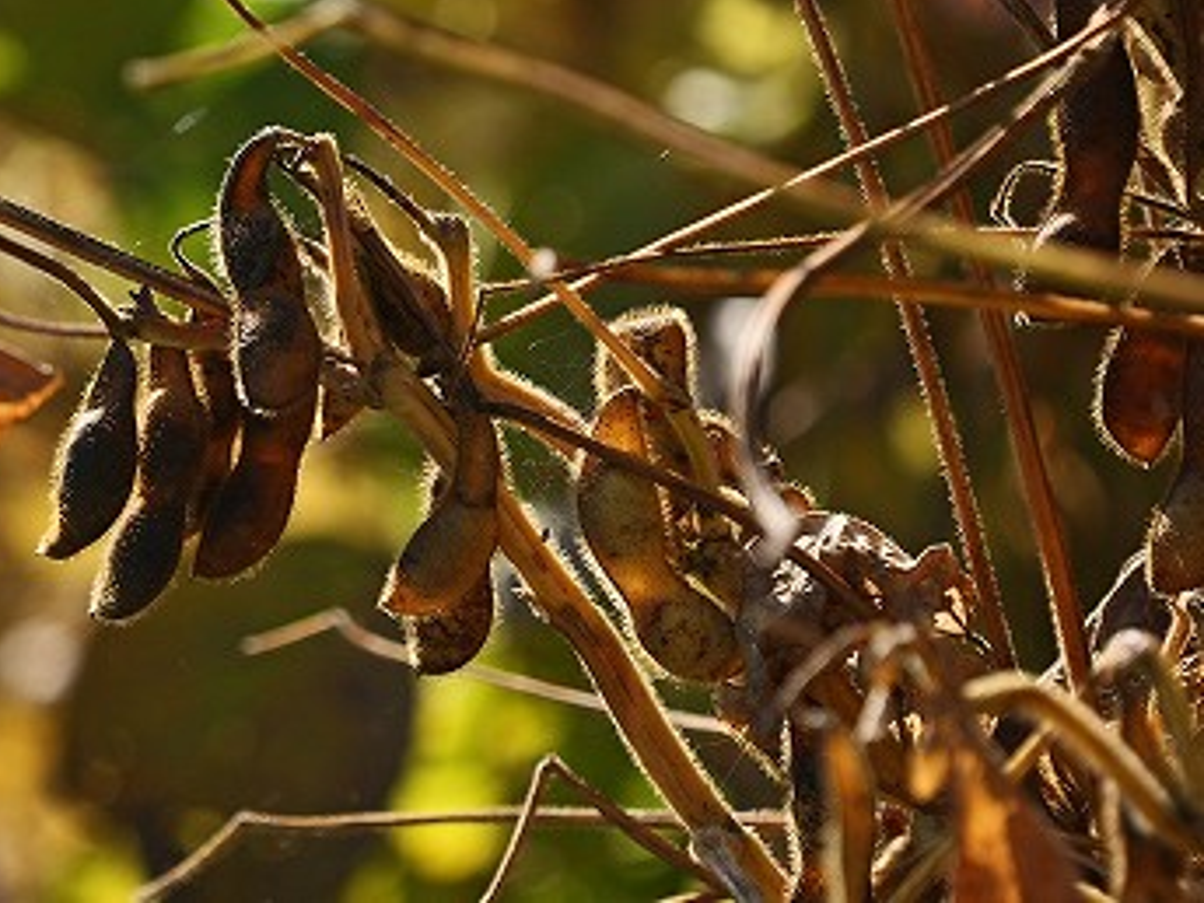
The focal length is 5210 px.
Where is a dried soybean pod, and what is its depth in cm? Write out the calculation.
Position in the image: (264, 285)
Endpoints: (250, 141), (278, 411)
Apparent size = sqrt((278 - 250)**2 + (411 - 141)**2) = 271 px
Actual size ~ 2.6 cm
Distance = focal length * actual size / apparent size = 5210 * 2.6 / 271 = 50.0 cm
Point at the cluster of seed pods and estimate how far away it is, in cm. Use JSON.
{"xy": [313, 372], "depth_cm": 50.5}
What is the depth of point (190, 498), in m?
0.530
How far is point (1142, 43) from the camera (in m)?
0.539
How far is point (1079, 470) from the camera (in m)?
0.844
